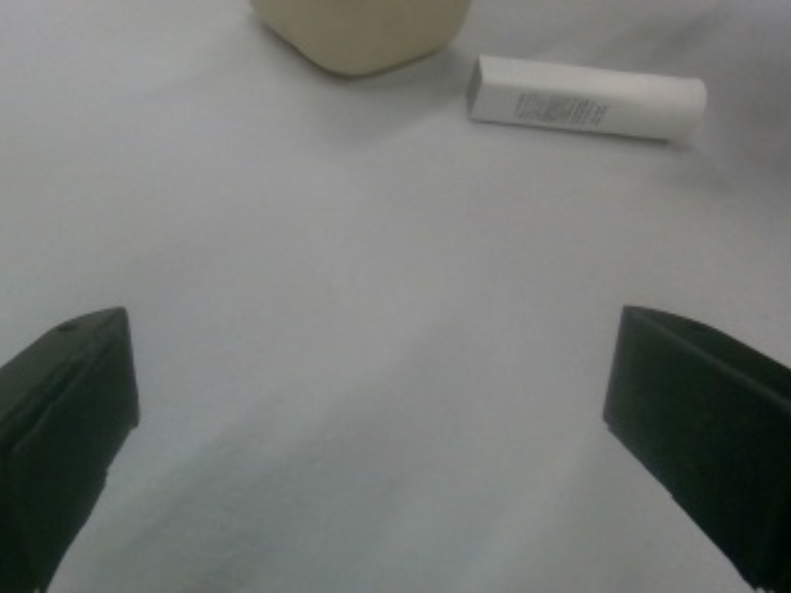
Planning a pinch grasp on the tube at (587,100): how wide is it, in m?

Looks like 0.025 metres.

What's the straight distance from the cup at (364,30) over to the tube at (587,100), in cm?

approx 9.1 centimetres

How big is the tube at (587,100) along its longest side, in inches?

It's 3.6 inches long.

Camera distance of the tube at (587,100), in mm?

Approximately 208 millimetres.

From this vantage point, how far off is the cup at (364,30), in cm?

Approximately 20.4 centimetres.

